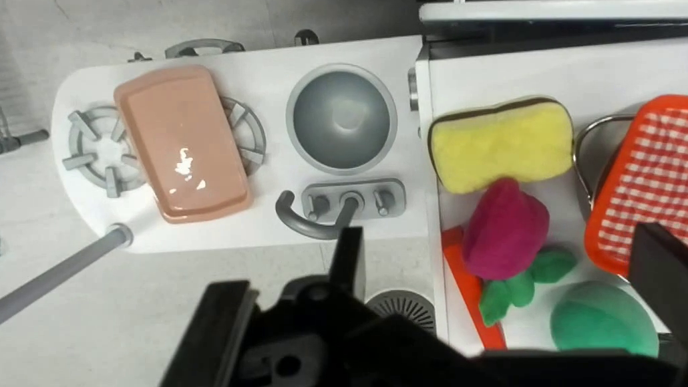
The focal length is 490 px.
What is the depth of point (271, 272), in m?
1.358
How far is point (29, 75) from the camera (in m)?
1.226
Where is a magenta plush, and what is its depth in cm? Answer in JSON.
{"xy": [506, 229], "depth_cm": 28.8}
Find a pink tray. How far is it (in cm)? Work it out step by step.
Pixel: (179, 111)
Opposite edges: (157, 71), (211, 219)
Size in the image = √((211 − 157)² + (219 − 71)²) = 158 px
True size ≈ 23.0 cm
Distance = focal length × true size ÷ size in the image = 490 × 23.0 ÷ 158 = 71.3 cm
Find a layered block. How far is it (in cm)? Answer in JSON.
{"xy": [501, 146], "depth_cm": 28.5}
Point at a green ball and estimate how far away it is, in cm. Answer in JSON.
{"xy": [603, 319], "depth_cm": 31.6}
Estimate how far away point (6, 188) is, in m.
1.332
